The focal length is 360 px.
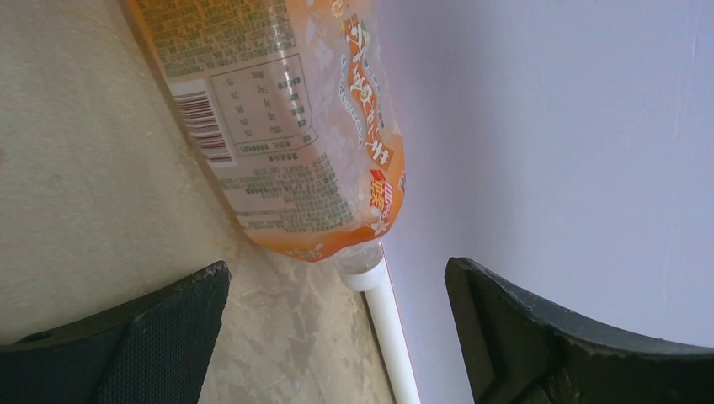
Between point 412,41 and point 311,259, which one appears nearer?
point 311,259

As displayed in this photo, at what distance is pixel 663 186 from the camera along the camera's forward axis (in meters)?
0.245

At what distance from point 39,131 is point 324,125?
0.085 m

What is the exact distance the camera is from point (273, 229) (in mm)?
158

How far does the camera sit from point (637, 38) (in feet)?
0.700

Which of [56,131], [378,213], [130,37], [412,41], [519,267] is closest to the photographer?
[56,131]

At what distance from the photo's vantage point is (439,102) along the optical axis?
0.833ft

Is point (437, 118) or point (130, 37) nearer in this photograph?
point (130, 37)

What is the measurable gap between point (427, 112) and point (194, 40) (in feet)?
0.569

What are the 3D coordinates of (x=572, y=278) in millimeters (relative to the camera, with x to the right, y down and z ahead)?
(170, 60, 290)

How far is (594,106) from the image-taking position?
234mm

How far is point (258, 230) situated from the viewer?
16.1cm

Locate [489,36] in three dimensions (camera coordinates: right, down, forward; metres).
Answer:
(0.081, -0.106, 0.230)

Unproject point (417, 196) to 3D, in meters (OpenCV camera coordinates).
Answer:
(0.044, -0.006, 0.289)

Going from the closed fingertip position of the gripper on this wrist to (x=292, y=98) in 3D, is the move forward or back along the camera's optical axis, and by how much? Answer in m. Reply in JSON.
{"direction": "back", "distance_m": 0.024}

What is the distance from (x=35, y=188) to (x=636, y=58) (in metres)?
0.294

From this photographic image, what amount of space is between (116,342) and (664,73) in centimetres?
29.6

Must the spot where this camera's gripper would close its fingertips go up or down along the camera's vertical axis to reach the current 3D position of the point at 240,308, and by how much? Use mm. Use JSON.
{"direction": "down", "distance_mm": 25}

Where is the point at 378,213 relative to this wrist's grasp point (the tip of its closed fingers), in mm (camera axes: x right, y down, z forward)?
(15, -20, 18)

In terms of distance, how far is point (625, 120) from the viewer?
0.233 metres

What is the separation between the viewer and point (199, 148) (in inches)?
5.61

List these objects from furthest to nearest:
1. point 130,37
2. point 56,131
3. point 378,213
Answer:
point 378,213 → point 130,37 → point 56,131

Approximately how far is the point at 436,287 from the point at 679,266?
181 millimetres

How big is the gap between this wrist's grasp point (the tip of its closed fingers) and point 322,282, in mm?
111

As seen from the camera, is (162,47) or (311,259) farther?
(311,259)

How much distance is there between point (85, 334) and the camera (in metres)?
0.074

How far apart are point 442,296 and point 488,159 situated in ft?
0.437
